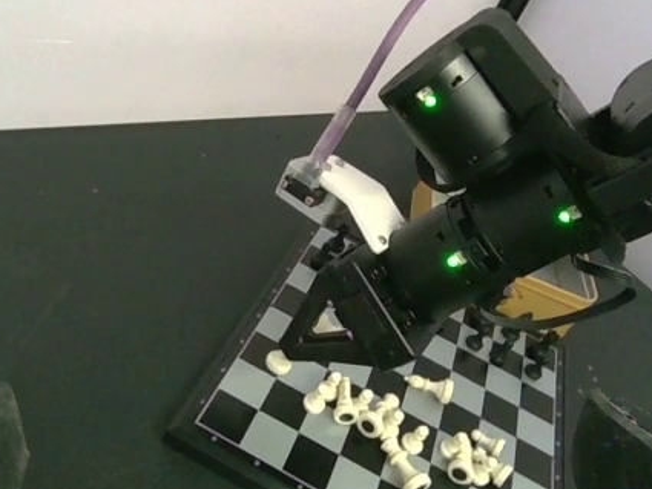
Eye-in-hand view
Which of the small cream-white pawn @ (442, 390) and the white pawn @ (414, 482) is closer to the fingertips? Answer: the white pawn
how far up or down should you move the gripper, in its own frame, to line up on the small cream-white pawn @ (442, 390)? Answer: down 25.0 cm
